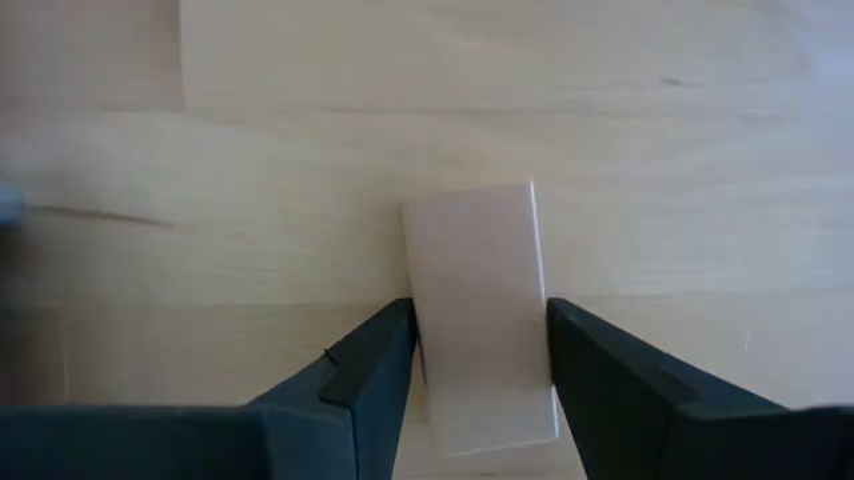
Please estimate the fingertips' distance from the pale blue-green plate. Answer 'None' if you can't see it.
None
